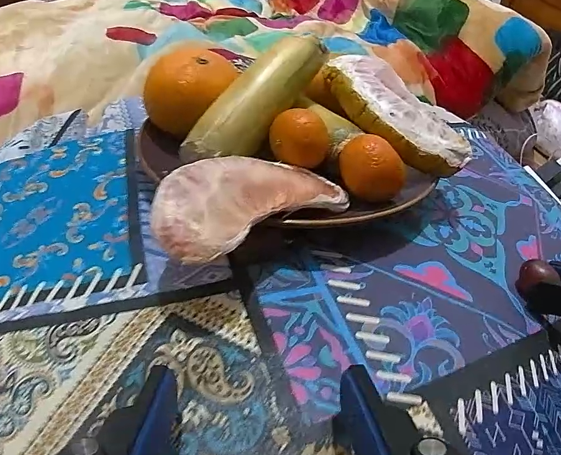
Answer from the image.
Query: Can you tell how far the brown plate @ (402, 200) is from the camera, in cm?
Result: The camera is 20.0 cm from the brown plate @ (402, 200).
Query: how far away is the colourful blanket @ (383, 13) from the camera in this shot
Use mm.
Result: Somewhere near 709 mm.
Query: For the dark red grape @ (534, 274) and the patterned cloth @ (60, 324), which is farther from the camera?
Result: That would be the dark red grape.
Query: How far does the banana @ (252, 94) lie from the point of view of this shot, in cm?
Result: Looks like 20.0 cm.
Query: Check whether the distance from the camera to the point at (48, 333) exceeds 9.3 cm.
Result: Yes.
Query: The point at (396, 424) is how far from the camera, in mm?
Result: I'd say 83 mm.
